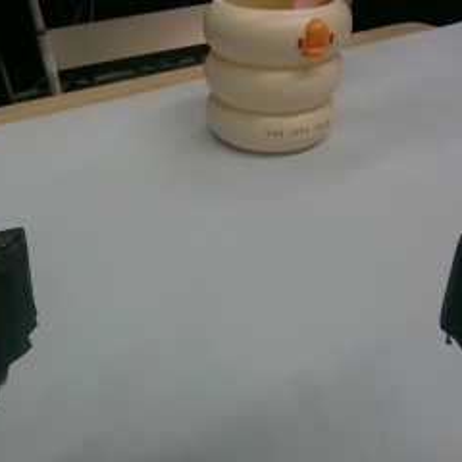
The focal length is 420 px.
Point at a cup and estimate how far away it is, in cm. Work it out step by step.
Position in the image: (278, 77)
Edges: (206, 77), (339, 77)
Apparent span = 339 - 206 = 133 px
Real span ≈ 9.3 cm
Distance = focal length * real span / apparent span = 420 * 9.3 / 133 = 29.4 cm
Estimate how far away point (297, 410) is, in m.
0.166
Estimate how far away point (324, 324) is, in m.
0.198
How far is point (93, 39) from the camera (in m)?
1.635
